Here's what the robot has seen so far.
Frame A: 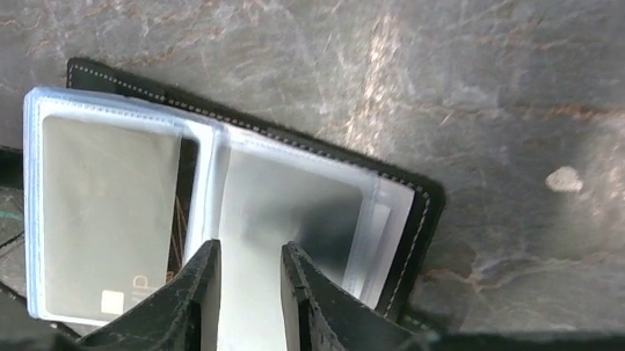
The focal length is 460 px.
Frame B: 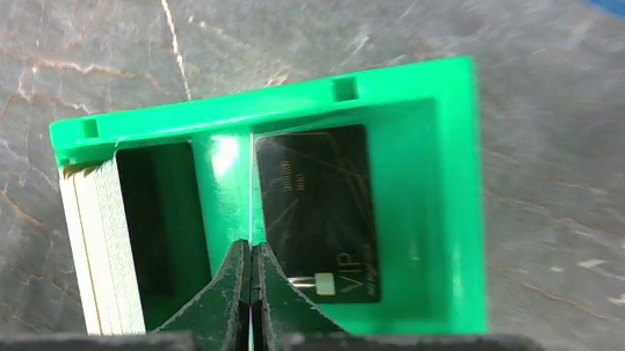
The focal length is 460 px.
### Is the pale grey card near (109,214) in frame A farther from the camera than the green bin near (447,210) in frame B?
yes

